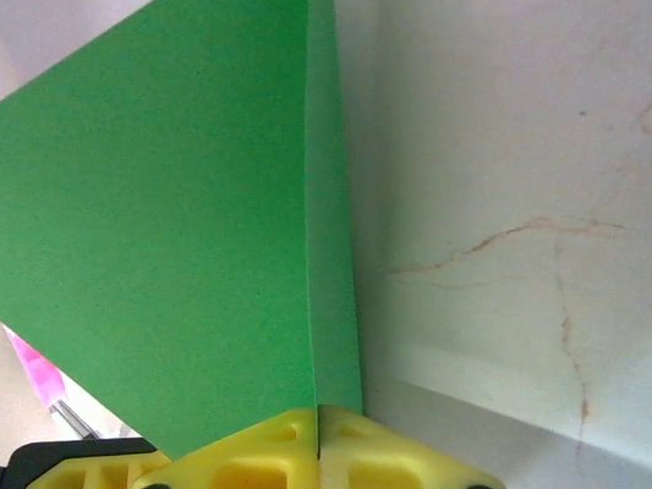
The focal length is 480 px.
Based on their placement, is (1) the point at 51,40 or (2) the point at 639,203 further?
(1) the point at 51,40

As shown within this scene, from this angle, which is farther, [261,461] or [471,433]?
[471,433]

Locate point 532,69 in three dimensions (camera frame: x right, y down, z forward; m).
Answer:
(0.030, -0.025, 0.071)

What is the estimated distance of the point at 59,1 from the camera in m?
0.169

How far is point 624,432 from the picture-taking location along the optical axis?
0.081 metres

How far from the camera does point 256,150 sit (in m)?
0.103

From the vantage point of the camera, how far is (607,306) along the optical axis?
0.249 ft

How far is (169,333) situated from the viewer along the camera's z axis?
118 millimetres

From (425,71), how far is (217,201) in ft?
0.170

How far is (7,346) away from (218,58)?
68.1 centimetres

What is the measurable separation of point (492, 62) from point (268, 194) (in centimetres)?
5.2

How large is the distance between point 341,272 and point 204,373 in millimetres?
45

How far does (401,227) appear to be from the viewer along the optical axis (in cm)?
9.9

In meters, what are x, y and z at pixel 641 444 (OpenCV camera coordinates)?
(0.053, 0.034, 0.080)

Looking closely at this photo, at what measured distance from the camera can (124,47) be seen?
0.101 metres

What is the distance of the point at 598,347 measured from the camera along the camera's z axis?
7.9 cm

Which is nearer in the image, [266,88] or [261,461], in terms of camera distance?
[261,461]
